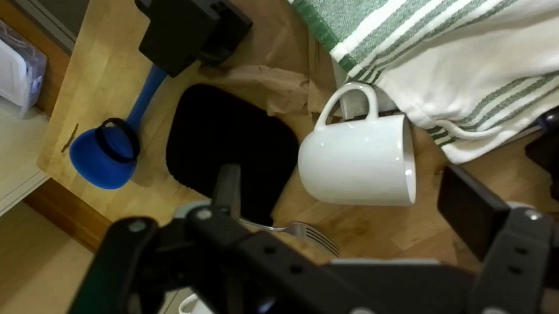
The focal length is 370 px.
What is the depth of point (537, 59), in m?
0.284
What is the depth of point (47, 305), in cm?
196.5
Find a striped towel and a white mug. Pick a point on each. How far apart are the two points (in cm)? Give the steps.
Striped towel: at (456, 29), depth ≈ 28.0 cm
White mug: at (357, 156), depth ≈ 32.4 cm
Difference across the image ≈ 11.7 cm
Depth difference = 32.4 - 28.0 = 4.4 cm
Straight-line distance = √(difference across the image² + depth difference²) = √(11.7² + 4.4²) = 12.5 cm
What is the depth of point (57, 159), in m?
0.604
